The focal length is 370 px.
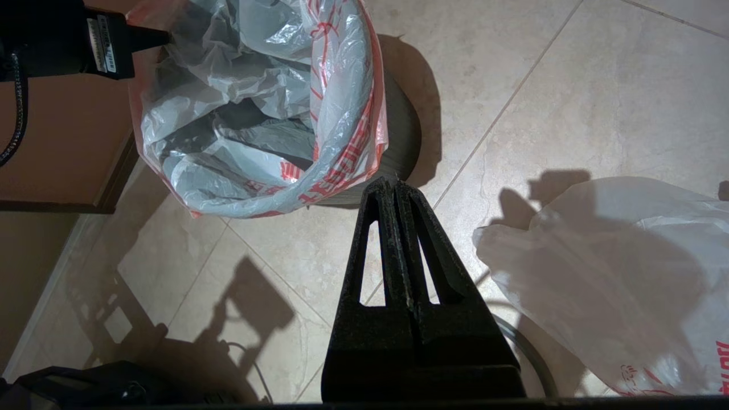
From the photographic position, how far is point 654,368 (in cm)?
26.8

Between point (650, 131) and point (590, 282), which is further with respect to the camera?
point (650, 131)

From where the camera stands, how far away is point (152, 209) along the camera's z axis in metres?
0.789

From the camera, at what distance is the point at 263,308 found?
0.650 metres

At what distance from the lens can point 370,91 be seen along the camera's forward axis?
306mm

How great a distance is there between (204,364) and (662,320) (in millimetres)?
719

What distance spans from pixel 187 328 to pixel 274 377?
22.4cm

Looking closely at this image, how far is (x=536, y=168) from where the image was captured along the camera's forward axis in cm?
48.1

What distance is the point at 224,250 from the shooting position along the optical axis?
0.697 m

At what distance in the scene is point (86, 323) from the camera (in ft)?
2.783

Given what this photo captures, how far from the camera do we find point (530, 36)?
0.499m

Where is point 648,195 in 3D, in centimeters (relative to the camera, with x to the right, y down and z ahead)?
(27.2, -0.9, 34.8)

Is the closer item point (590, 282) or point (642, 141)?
point (590, 282)

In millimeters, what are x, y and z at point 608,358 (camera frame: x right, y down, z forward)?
(203, 129, 301)

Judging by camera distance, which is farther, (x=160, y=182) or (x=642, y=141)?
(x=160, y=182)

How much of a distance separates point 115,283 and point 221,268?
1.049 ft

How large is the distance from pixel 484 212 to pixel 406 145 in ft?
0.469
